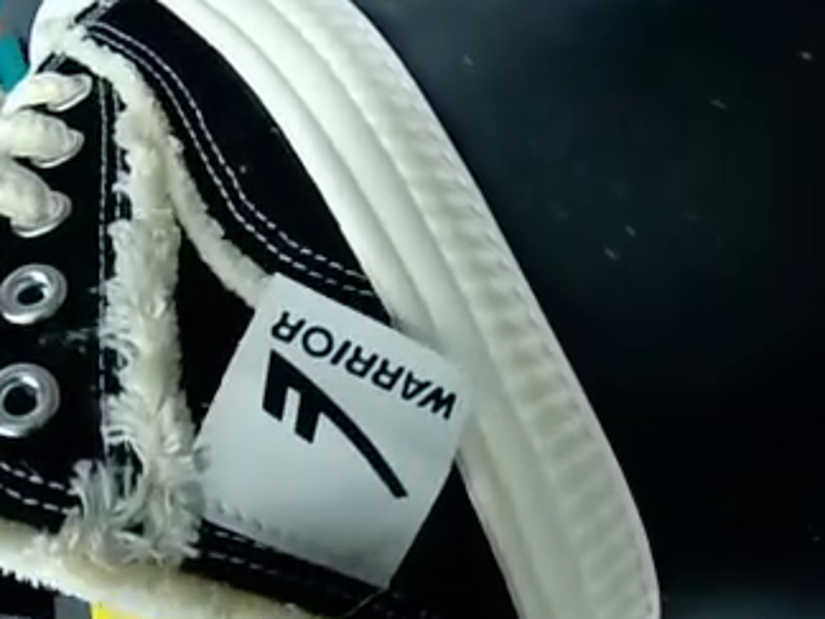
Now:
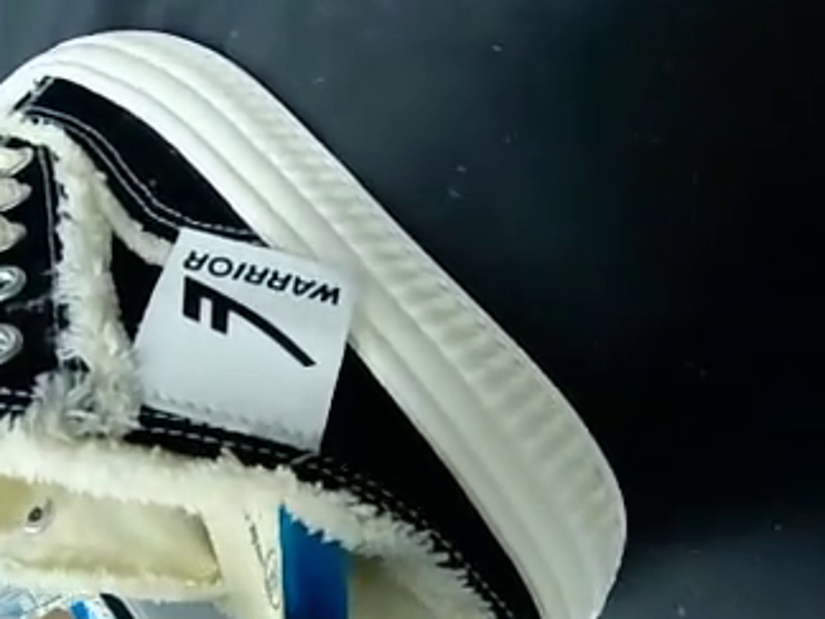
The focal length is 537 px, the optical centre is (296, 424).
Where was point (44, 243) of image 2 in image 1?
[93, 236]
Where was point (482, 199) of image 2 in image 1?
[646, 269]
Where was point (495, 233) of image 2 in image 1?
[650, 311]
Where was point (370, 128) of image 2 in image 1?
[524, 139]
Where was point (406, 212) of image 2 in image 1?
[547, 252]
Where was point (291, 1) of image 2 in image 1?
out of view
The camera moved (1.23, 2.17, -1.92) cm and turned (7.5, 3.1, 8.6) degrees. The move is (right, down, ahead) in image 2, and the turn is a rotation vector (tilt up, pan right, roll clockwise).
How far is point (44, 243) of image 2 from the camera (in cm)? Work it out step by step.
Same point in image 1: (93, 236)
Lens distortion: too large to triangulate
Depth ≈ 10.0 cm
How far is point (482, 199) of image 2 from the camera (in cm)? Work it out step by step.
Same point in image 1: (646, 269)
Lens distortion: too large to triangulate
Depth ≈ 9.8 cm
